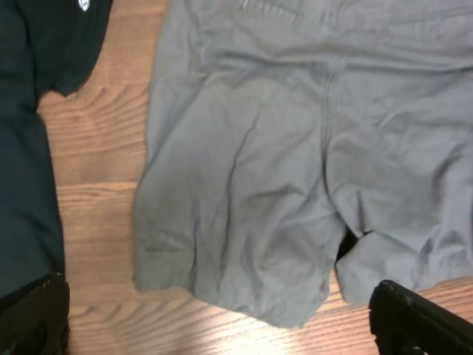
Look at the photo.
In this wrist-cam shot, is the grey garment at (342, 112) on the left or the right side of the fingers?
Right for the grey garment at (342, 112).
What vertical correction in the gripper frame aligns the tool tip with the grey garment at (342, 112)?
It's 3.4 cm down in the gripper's frame.
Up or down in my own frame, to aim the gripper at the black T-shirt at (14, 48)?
Go up.
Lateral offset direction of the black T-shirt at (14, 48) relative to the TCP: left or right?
Left!
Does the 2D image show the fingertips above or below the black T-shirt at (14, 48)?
In the 2D image, the fingertips are below the black T-shirt at (14, 48).
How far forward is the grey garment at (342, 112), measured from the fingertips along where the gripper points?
34.0 cm in the pointing direction.
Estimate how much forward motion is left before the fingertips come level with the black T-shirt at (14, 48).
That'd be 34.7 cm.
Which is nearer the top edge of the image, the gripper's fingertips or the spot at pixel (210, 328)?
The gripper's fingertips are nearer the top of the image than the spot at pixel (210, 328).
